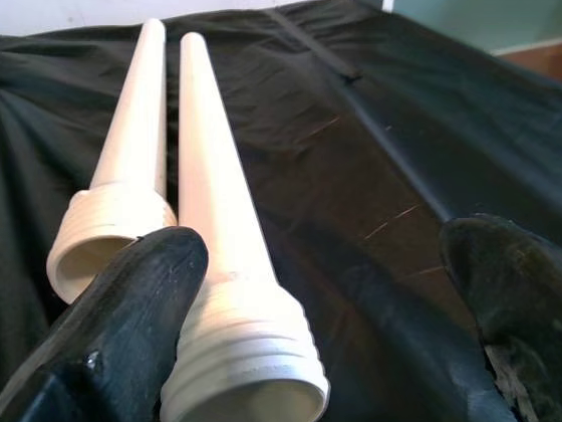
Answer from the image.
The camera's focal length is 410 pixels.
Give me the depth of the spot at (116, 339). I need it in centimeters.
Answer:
The depth is 6.2 centimeters.
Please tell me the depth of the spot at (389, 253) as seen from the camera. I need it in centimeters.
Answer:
The camera is 15.3 centimeters from the spot at (389, 253).
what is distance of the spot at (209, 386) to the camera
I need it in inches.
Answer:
The spot at (209, 386) sits about 3.5 inches away.
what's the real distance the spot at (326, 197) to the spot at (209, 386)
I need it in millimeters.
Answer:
Roughly 110 millimeters in a straight line.
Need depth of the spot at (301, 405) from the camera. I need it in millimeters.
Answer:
It's 103 millimeters away.
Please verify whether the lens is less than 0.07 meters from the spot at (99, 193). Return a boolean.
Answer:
False
